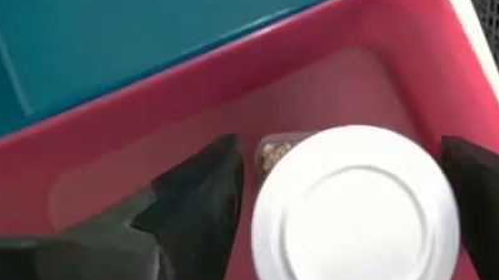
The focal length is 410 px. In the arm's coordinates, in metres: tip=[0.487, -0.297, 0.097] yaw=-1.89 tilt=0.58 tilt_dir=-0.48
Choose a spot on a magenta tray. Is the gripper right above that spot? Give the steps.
Magenta tray: pixel (314, 85)
Where the gripper would land: (346, 149)
Offset right in the image ≈ 0.001 m
Offset up in the image ≈ 0.033 m
Image right, in the arm's axes = (cos(yaw), sin(yaw)) = (cos(-1.89), sin(-1.89)) = (-0.314, -0.949)
Image up, in the arm's axes = (-sin(yaw), cos(yaw)) = (0.949, -0.314)
Move = offset right × image right + offset up × image up = 0.001 × (-0.314, -0.949) + 0.033 × (0.949, -0.314) = (0.031, -0.011) m
Target = tip + move = (0.487, -0.297) + (0.031, -0.011) = (0.518, -0.308) m
Length of the move = √(0.031² + (-0.011)²) = 0.033 m
Lined up (within 0.02 m)? 0.033 ≥ 0.02, so no
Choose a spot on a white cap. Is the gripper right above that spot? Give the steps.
White cap: pixel (278, 230)
Where the gripper would land: (346, 149)
Offset right in the image ≈ -0.019 m
Offset up in the image ≈ -0.018 m
Image right, in the arm's axes = (cos(yaw), sin(yaw)) = (cos(-1.89), sin(-1.89)) = (-0.314, -0.949)
Image up, in the arm's axes = (-sin(yaw), cos(yaw)) = (0.949, -0.314)
Move = offset right × image right + offset up × image up = -0.019 × (-0.314, -0.949) + (-0.018) × (0.949, -0.314) = (-0.011, 0.024) m
Target = tip + move = (0.487, -0.297) + (-0.011, 0.024) = (0.476, -0.273) m
Length of the move = √((-0.011)² + 0.024²) = 0.026 m
Lined up (within 0.02 m)? 0.026 ≥ 0.02, so no
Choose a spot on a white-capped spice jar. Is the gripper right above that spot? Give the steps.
White-capped spice jar: pixel (354, 218)
Where the gripper would land: (346, 149)
Offset right in the image ≈ -0.004 m
Offset up in the image ≈ -0.015 m
Image right, in the arm's axes = (cos(yaw), sin(yaw)) = (cos(-1.89), sin(-1.89)) = (-0.314, -0.949)
Image up, in the arm's axes = (-sin(yaw), cos(yaw)) = (0.949, -0.314)
Move = offset right × image right + offset up × image up = -0.004 × (-0.314, -0.949) + (-0.015) × (0.949, -0.314) = (-0.013, 0.009) m
Target = tip + move = (0.487, -0.297) + (-0.013, 0.009) = (0.474, -0.288) m
Length of the move = √((-0.013)² + 0.009²) = 0.016 m
Lined up (within 0.02 m)? 0.016 < 0.02, so yes
